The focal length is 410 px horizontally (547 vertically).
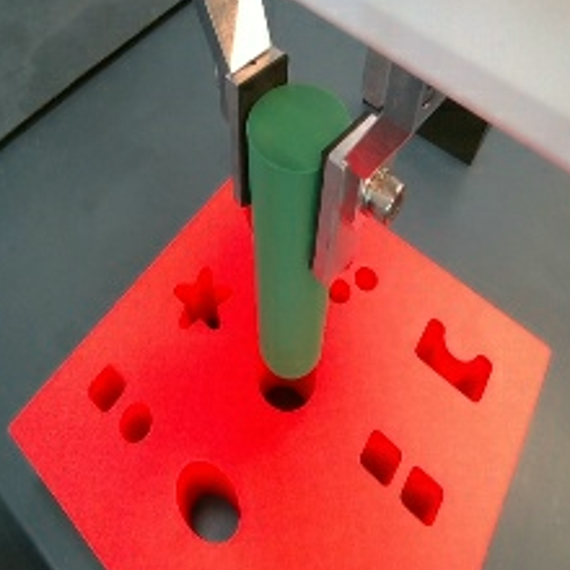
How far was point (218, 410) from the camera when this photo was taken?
223 millimetres

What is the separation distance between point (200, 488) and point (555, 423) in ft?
0.790

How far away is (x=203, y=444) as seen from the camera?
0.704 feet

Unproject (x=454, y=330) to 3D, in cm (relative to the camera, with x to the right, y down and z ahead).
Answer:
(10.4, 2.1, 25.3)

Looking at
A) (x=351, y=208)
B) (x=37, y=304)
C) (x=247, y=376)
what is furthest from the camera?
(x=37, y=304)

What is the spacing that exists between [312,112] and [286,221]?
0.086 ft

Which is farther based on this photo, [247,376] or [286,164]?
[247,376]

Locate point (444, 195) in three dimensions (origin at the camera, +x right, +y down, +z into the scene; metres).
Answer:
(0.144, -0.061, 0.375)

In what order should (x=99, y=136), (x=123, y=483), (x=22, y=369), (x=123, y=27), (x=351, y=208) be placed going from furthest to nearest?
(x=123, y=27) → (x=99, y=136) → (x=22, y=369) → (x=123, y=483) → (x=351, y=208)

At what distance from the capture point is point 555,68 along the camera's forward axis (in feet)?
0.207

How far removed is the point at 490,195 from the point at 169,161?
0.297 metres

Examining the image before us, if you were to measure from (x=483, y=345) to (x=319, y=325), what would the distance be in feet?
0.435

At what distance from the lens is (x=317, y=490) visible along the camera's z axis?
20.7cm

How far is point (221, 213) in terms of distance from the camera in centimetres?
28.7

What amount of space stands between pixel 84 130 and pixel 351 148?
368 mm

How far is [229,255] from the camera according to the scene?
271mm

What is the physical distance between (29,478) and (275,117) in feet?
0.792

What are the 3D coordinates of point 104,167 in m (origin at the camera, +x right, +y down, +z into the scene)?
(-0.168, -0.083, 0.373)

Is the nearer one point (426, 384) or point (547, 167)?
point (426, 384)

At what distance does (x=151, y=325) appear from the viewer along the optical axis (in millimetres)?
245

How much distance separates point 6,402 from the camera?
26.9 cm

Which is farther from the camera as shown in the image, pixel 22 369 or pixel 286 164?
pixel 22 369

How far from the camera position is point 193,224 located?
28.1 centimetres
